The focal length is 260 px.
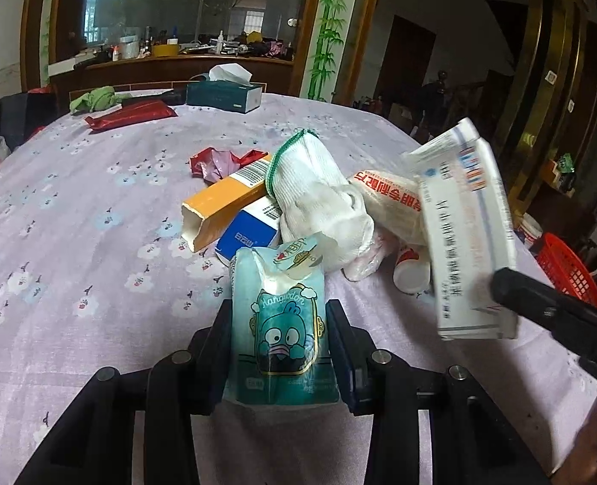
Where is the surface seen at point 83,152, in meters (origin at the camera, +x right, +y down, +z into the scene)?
(-0.302, -0.128, 0.264)

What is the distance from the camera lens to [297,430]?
10.8 cm

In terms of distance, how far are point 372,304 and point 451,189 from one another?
96 mm

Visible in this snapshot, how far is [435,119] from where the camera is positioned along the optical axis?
8.659 ft

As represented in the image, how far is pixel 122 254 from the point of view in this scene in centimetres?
16.5

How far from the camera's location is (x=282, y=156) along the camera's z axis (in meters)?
0.184

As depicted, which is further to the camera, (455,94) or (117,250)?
(455,94)

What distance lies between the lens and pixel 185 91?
46.9 centimetres

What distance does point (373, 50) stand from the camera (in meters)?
3.549

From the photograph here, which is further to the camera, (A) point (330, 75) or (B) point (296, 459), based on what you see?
(A) point (330, 75)

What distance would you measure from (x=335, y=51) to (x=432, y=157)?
1.238 m

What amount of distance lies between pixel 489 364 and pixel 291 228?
191mm

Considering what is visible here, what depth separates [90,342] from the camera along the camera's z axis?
110 millimetres

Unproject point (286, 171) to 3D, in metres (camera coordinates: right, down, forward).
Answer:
(-0.008, -0.048, 0.175)

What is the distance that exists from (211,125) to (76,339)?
37.7 cm

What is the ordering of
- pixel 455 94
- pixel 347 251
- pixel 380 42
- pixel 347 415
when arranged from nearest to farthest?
pixel 347 415 < pixel 347 251 < pixel 455 94 < pixel 380 42

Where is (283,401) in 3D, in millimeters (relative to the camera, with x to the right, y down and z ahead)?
(-5, 61, 89)

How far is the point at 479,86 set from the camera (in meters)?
2.225

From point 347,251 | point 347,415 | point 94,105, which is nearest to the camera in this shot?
point 347,415

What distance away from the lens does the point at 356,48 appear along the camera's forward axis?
915 mm

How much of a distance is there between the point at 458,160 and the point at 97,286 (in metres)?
0.241

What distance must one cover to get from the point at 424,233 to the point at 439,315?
0.062 metres

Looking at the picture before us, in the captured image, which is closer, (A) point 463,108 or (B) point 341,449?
(B) point 341,449
